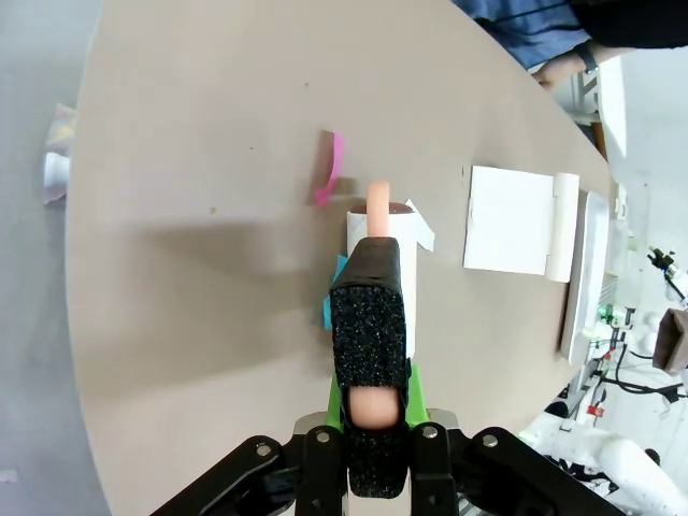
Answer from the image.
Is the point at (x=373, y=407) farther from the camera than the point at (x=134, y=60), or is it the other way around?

I think the point at (x=134, y=60).

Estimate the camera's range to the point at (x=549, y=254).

Depth: 35.4 cm.

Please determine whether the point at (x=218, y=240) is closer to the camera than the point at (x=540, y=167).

Yes.

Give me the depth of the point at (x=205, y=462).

I'd say 21.2 cm.

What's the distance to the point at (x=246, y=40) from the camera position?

18.5 cm.

